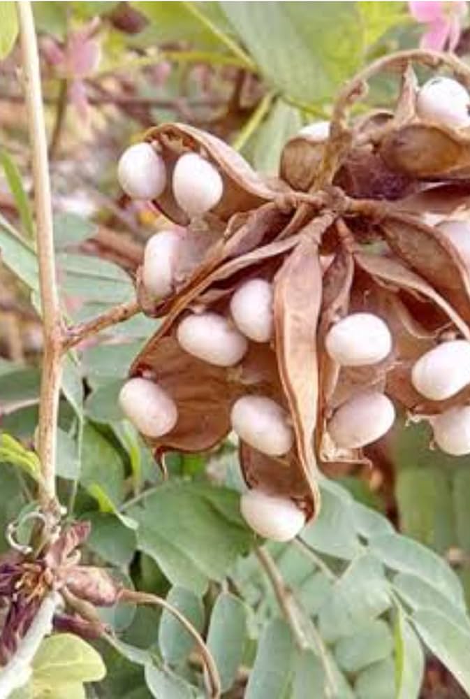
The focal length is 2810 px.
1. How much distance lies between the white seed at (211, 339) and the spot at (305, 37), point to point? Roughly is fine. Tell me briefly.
Around 12 cm, point to point.
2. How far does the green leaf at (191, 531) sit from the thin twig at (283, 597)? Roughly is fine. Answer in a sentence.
It comes to 2 cm.
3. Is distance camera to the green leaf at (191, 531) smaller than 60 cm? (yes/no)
Yes
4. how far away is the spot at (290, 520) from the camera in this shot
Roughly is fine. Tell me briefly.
About 28 cm from the camera.
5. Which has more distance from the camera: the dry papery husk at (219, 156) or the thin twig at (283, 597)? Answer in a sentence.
The thin twig lies farther out.
